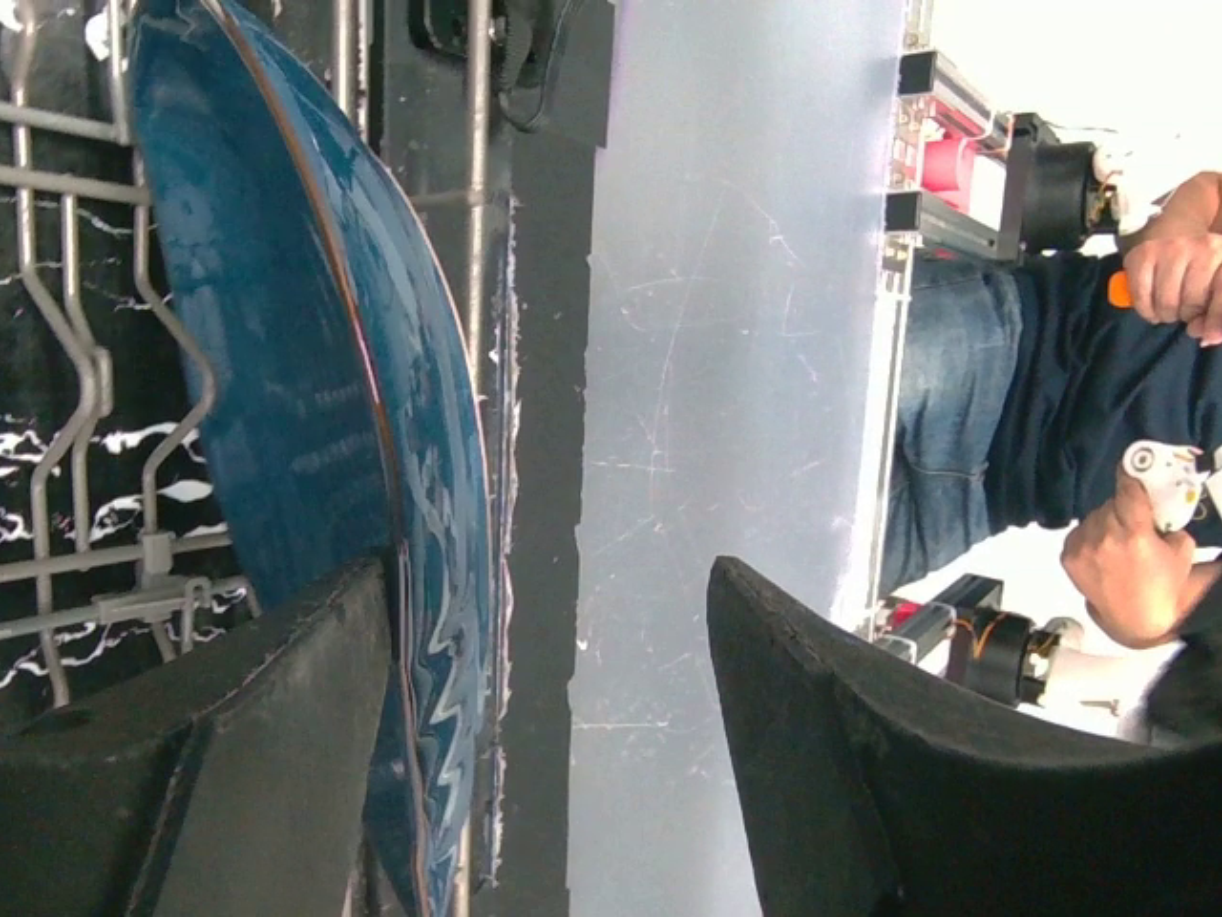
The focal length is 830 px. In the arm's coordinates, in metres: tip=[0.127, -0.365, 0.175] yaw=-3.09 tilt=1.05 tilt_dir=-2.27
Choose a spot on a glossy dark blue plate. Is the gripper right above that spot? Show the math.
Glossy dark blue plate: at (365, 377)
Where the gripper would land: (479, 546)
Error right in the picture ≈ -0.017 m
Error up in the picture ≈ 0.033 m
Picture right, in the arm's axes = (cos(yaw), sin(yaw)) = (cos(-3.09), sin(-3.09)) = (-0.999, -0.052)
Picture up, in the arm's axes = (-sin(yaw), cos(yaw)) = (0.052, -0.999)
Move = error right × picture right + error up × picture up = -0.017 × (-0.999, -0.052) + 0.033 × (0.052, -0.999) = (0.019, -0.032) m
New position = tip + move = (0.127, -0.365) + (0.019, -0.032) = (0.146, -0.397) m
Length of the move = √(0.019² + (-0.032)²) = 0.037 m
Lined up (within 0.02 m)? 0.037 ≥ 0.02, so no
